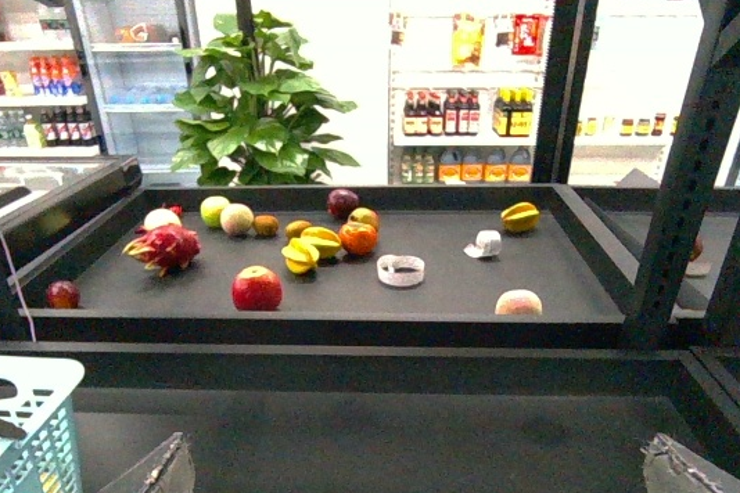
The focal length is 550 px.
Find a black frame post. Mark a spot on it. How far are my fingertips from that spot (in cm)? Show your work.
Where the fingertips would meet: at (404, 447), depth ≈ 10.0 cm
Black frame post: at (577, 25), depth ≈ 157.8 cm
Forward = object depth - fingertip depth = 157.8 - 10.0 = 147.8 cm
Right of the fingertips ≈ 61.6 cm
Down from the fingertips ≈ -88.3 cm
Total distance = √(forward² + right² + down²) = √(147.8² + 61.6² + (-88.3)²) = 182.9 cm
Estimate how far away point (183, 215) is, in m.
1.515
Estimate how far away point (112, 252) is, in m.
1.306
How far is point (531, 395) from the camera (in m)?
0.811
